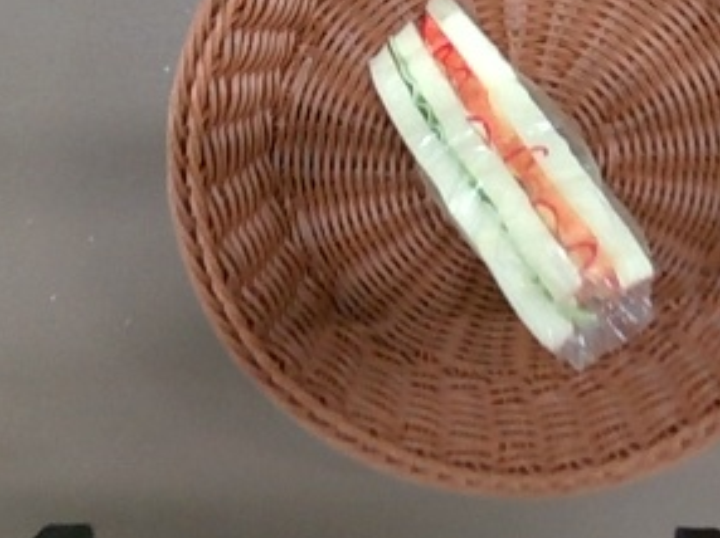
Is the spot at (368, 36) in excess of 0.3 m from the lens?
Yes.

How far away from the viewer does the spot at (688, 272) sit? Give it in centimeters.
44.0 cm.

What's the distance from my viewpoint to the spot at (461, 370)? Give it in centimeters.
That's 46.4 cm.

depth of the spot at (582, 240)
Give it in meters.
I'd say 0.331 m.

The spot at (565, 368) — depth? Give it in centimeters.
I'd say 46.2 cm.

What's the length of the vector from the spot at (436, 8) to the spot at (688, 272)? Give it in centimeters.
roughly 17.0 cm

